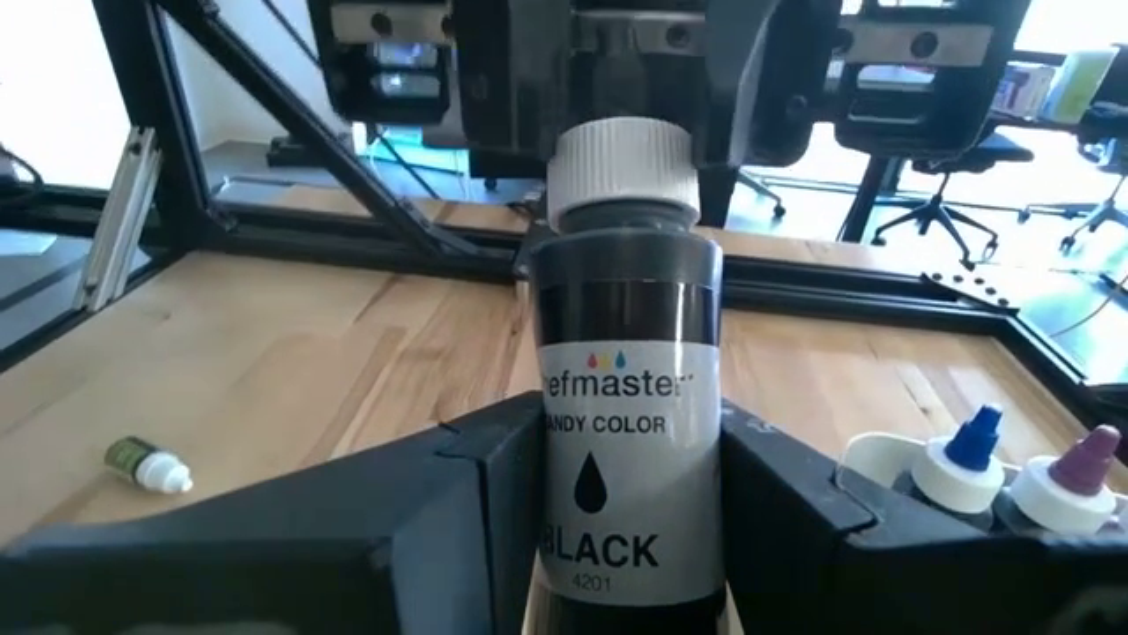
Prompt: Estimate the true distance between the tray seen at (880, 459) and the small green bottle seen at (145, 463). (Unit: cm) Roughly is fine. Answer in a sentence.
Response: Going straight from the tray seen at (880, 459) to the small green bottle seen at (145, 463) covers 36 centimetres.

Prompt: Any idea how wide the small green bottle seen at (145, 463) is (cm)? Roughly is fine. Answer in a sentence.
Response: Measured across, the small green bottle seen at (145, 463) comes to 2 centimetres.

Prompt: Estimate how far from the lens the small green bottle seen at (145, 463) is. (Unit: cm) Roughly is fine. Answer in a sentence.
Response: The small green bottle seen at (145, 463) lies at roughly 29 centimetres from the camera.

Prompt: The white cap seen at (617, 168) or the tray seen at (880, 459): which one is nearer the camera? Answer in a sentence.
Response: Comparing the white cap seen at (617, 168) with the tray seen at (880, 459), the nearer to the camera is the white cap.

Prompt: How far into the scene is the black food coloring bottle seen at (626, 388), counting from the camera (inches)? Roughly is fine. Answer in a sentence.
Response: From the viewpoint of this photo, the black food coloring bottle seen at (626, 388) is 3 inches away.

